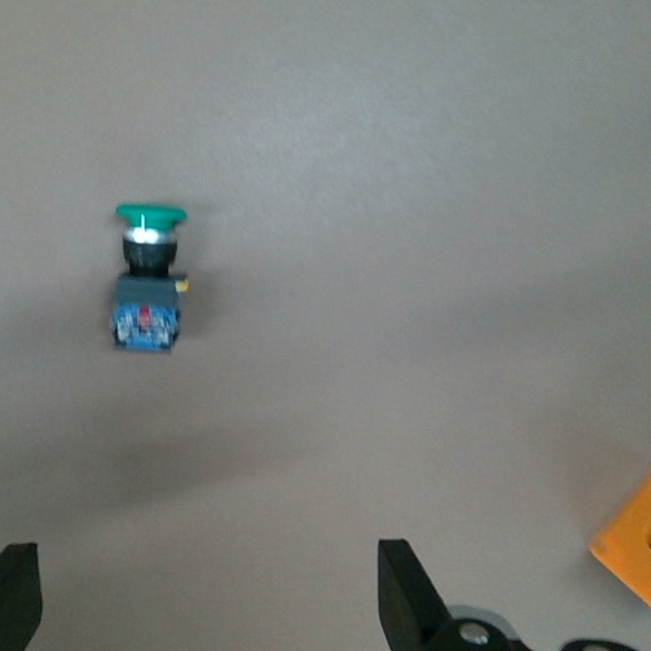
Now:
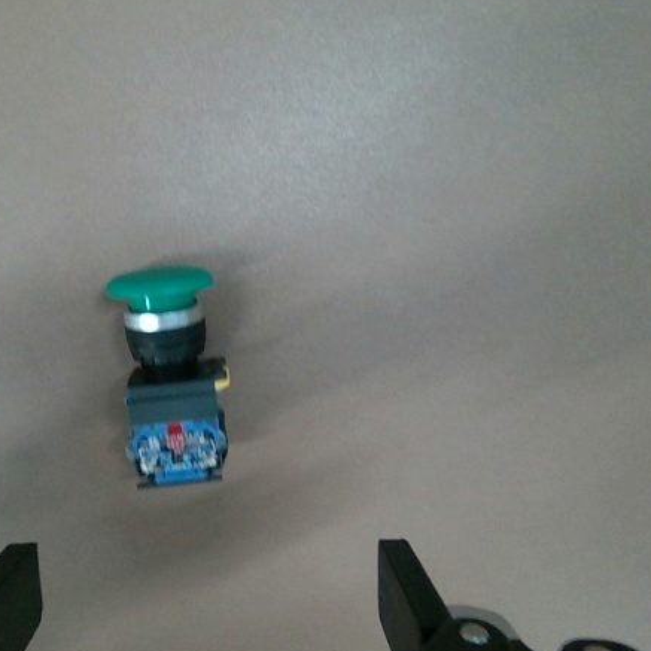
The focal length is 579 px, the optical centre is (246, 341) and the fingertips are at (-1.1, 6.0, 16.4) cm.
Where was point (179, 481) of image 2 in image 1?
[142, 350]
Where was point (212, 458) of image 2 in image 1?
[166, 336]
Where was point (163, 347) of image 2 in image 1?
[146, 255]
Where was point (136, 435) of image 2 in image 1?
[117, 310]
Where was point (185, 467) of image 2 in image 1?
[147, 340]
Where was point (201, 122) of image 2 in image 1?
[198, 110]
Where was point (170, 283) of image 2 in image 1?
[158, 212]
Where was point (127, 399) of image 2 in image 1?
[116, 287]
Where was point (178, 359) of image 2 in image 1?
[155, 264]
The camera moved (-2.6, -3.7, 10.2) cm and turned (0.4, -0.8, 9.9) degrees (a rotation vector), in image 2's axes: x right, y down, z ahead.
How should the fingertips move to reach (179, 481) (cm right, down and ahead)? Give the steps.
Match in image 1: (142, 350)
Lens distortion: small
Without the rotation = (142, 350) rotated by (-0.4, 0.8, -9.9) degrees = (154, 371)
Shift in y = 371 - 481 = -110 px
Pixels from centre = 371 - 341 = 30 px
Depth = (focal length * move down - pixels from centre * move ahead) / shift = (579 * (-3.7) - 30 * 10.2) / (-110) = (-2142.3 - 306) / (-110) = -2448.3 / (-110) = 22.3 cm
Right of the camera = (x - centre x) * depth / focal length = (179 - 246) * 22.3 / 579 = -2.6 cm
Down from the camera = (y - centre y) * depth / focal length = (481 - 341) * 22.3 / 579 = 5.4 cm
Offset = (right, down, depth) - fingertips = (-2.6, 5.4, 22.3) - (-1.1, 6.0, 16.4) = (-1.5, -0.6, 5.9) cm
Between the fingers? no
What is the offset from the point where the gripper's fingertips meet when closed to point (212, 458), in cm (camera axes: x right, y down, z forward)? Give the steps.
Match in image 1: (166, 336)
Lens distortion: small
Without the rotation = (166, 336) rotated by (-0.4, 0.8, -9.9) degrees = (175, 353)
Shift in y = 353 - 458 = -105 px
Pixels from centre = 353 - 341 = 12 px
Depth = (focal length * move down - pixels from centre * move ahead) / shift = (579 * (-3.7) - 12 * 10.2) / (-105) = (-2142.3 - 122.4) / (-105) = -2264.7 / (-105) = 21.6 cm
Right of the camera = (x - centre x) * depth / focal length = (212 - 246) * 21.6 / 579 = -1.3 cm
Down from the camera = (y - centre y) * depth / focal length = (458 - 341) * 21.6 / 579 = 4.4 cm
Offset = (right, down, depth) - fingertips = (-1.3, 4.4, 21.6) - (-1.1, 6.0, 16.4) = (-0.2, -1.6, 5.2) cm
Between the fingers? no
